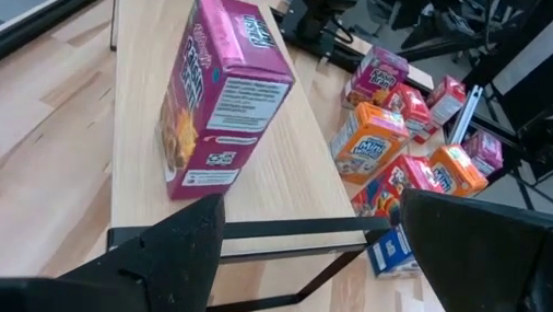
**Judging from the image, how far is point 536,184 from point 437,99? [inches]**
Best guess: 130.1in.

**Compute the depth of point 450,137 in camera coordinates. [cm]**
Its depth is about 77.5cm.

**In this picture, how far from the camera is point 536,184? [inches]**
Approximately 126.6in.

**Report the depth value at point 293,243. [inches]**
About 10.7in.

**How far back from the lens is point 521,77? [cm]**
Its depth is about 339.4cm.

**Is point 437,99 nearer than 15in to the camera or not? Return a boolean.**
false

